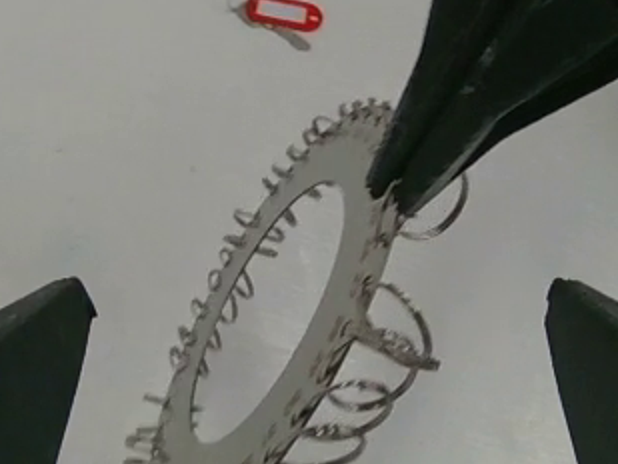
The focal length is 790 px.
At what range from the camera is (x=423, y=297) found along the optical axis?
0.41 metres

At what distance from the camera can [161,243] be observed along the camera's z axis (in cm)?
40.9

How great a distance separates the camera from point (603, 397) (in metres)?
0.12

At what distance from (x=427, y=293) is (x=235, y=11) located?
8.37 inches

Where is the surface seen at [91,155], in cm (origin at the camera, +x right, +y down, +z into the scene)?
(-11.8, -4.2, 42.7)

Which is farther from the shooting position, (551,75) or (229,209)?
(229,209)

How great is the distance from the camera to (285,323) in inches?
15.67

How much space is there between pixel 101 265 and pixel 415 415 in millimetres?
174

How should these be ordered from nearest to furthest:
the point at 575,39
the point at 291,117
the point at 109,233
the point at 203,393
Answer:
the point at 575,39 → the point at 203,393 → the point at 109,233 → the point at 291,117

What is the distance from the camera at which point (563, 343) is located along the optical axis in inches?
5.54

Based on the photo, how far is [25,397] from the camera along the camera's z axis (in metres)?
0.12

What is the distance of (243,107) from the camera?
45.3 cm

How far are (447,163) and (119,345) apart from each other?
25.7cm

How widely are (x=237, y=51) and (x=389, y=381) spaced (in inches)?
8.49

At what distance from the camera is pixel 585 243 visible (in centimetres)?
44.3

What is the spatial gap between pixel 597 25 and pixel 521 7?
0.048 ft

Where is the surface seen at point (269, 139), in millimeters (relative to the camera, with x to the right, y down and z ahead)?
(-23, -53, 446)

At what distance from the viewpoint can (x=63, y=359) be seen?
139 mm

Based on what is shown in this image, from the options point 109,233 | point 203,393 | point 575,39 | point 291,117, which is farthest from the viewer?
point 291,117

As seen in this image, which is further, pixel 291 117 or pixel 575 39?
pixel 291 117

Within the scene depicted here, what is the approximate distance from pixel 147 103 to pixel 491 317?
225 millimetres

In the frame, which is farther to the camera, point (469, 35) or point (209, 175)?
point (209, 175)

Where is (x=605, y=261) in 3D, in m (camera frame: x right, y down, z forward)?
(0.167, 0.016, 0.439)
